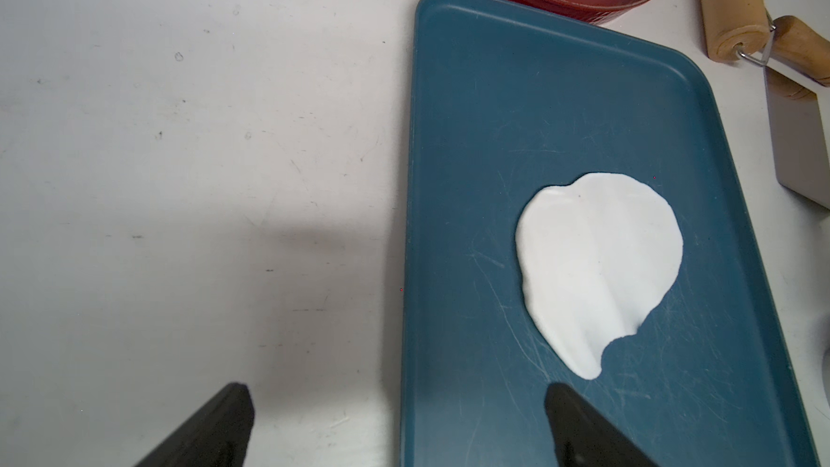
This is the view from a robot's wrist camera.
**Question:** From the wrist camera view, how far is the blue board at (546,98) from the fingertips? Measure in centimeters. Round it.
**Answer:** 22 cm.

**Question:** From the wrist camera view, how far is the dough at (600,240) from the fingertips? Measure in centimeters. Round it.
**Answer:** 17 cm.

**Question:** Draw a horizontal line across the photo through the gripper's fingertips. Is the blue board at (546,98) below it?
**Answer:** No.

